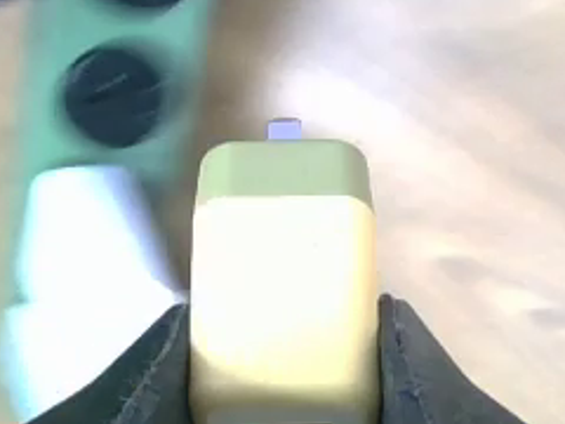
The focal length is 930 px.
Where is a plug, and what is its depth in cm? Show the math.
Pixel: (286, 229)
Endpoints: (191, 314), (375, 314)
Size in pixels = 375 - 191 = 184 px
Physical size ≈ 2.6 cm
Distance from the camera = focal length · physical size / size in pixels = 930 · 2.6 / 184 = 13.1 cm
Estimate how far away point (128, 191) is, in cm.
30.6
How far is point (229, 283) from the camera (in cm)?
13.3
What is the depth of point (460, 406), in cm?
9.8
